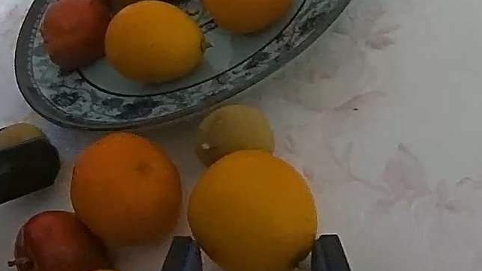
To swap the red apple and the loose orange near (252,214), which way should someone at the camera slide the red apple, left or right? right
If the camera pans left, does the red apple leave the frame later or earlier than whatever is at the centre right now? later
